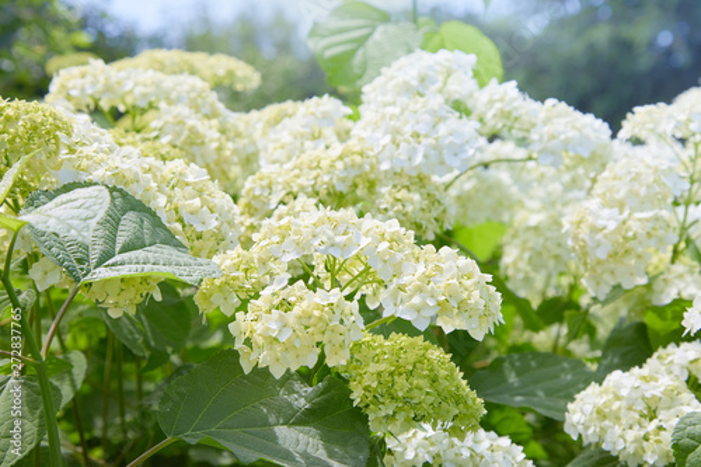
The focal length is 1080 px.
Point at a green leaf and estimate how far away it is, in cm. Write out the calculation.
Pixel: (265, 415)
Opposite edges: (164, 396), (369, 438)
Apparent span = √((369 - 164)² + (438 - 396)²) = 209 px
Actual span ≈ 11.6 cm
Distance from the camera = focal length · actual span / apparent span = 1080 · 11.6 / 209 = 59.9 cm
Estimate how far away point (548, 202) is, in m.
1.052
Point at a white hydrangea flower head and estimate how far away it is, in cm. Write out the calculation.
Pixel: (352, 274)
Opposite edges: (215, 260), (498, 293)
Apparent span = √((498 - 215)² + (293 - 260)²) = 285 px
Actual span ≈ 15.7 cm
Distance from the camera = focal length · actual span / apparent span = 1080 · 15.7 / 285 = 59.5 cm
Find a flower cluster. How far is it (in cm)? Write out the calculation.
Pixel: (129, 90)
Opposite edges: (51, 84), (216, 96)
Apparent span = √((216 - 51)² + (96 - 84)²) = 165 px
Actual span ≈ 13.3 cm
Distance from the camera = focal length · actual span / apparent span = 1080 · 13.3 / 165 = 87.1 cm
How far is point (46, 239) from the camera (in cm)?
56.0
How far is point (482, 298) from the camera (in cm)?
59.3
